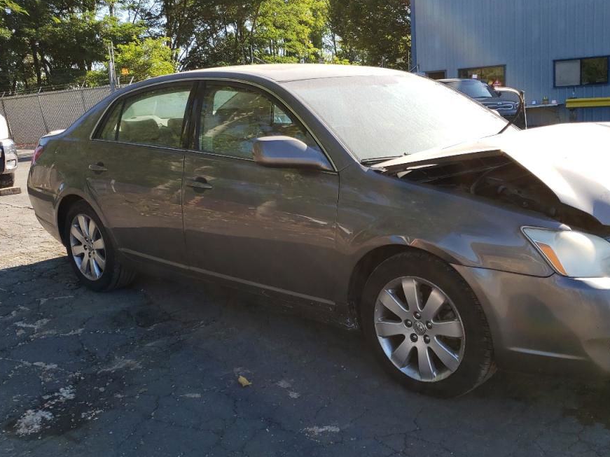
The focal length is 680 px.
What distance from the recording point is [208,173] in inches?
167

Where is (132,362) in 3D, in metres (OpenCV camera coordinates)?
(-1.00, 0.79, 4.06)

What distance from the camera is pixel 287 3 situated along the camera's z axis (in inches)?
1502

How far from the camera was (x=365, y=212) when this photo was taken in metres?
3.42

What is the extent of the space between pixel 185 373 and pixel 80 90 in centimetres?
2158

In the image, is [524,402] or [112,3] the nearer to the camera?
[524,402]

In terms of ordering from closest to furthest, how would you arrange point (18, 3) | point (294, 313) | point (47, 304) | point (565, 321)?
point (565, 321)
point (294, 313)
point (47, 304)
point (18, 3)

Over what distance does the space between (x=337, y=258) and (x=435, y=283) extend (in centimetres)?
60

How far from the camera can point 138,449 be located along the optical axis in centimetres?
311

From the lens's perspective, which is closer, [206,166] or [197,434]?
[197,434]

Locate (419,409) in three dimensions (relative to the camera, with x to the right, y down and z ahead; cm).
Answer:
(56, 88, 329)

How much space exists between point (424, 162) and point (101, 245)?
113 inches

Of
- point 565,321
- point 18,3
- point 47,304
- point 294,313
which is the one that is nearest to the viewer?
point 565,321

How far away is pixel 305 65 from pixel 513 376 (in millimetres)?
2469

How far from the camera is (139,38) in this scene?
33097mm

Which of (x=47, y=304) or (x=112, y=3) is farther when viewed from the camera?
(x=112, y=3)

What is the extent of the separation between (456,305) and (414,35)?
24.3 m

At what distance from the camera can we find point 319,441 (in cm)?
307

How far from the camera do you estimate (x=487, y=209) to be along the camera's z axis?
10.0ft

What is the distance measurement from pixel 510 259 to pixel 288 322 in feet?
6.44

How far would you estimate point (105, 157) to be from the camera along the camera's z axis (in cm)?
505

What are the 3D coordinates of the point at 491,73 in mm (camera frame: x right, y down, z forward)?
(6651, -5528, 23998)

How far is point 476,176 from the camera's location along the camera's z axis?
3.54m
